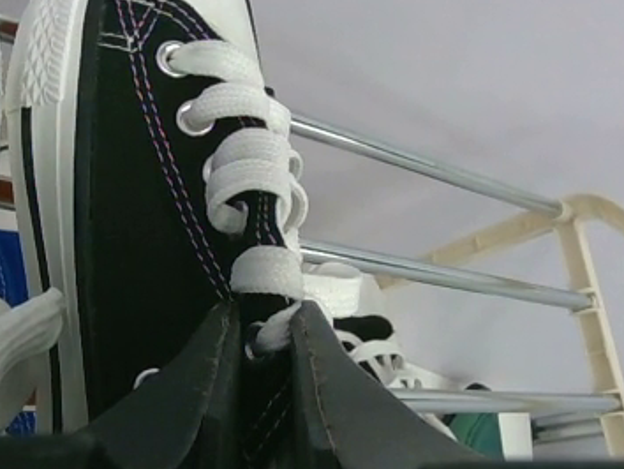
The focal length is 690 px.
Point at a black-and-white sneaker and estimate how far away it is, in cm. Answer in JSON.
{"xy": [159, 198], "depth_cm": 15.3}
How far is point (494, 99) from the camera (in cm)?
42.0
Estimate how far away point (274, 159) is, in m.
0.150
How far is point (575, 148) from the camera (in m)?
0.454
